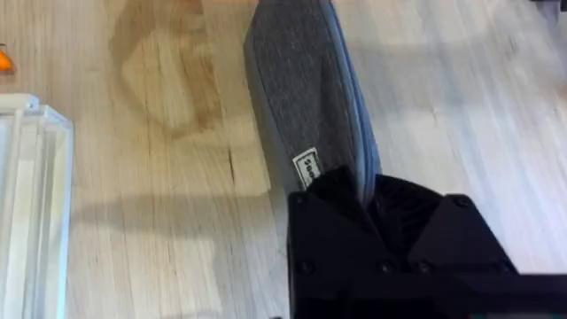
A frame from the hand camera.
the point at (x=207, y=28)–the point at (x=80, y=83) distance (cm) = 12.5
the point at (x=207, y=28) camera distance (cm) = 31.3
distance the point at (x=133, y=165) to the point at (x=207, y=119) (cm) = 7.5
distance camera to the point at (x=248, y=103) (cm) = 30.3
measured distance the point at (x=165, y=226) to the point at (x=248, y=103) (cm) = 13.2
